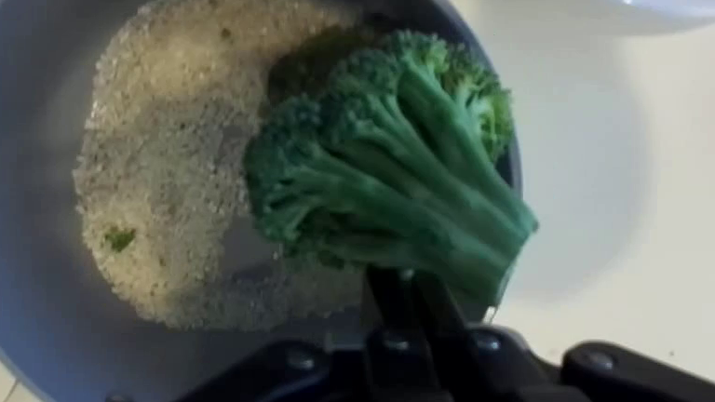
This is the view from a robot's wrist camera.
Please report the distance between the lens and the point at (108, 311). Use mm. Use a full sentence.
The camera's distance to the point at (108, 311) comes out to 309 millimetres.

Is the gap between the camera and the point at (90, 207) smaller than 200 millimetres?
No

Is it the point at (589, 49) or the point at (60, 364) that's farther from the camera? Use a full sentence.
Comparing the point at (589, 49) with the point at (60, 364), the object at greater depth is the point at (589, 49).

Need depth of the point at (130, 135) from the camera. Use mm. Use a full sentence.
Measured from the camera, the point at (130, 135) is 315 millimetres away.

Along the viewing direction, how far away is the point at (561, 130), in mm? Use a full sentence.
The estimated depth of the point at (561, 130) from the camera is 346 millimetres.

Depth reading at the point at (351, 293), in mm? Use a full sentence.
The point at (351, 293) sits 336 millimetres from the camera.

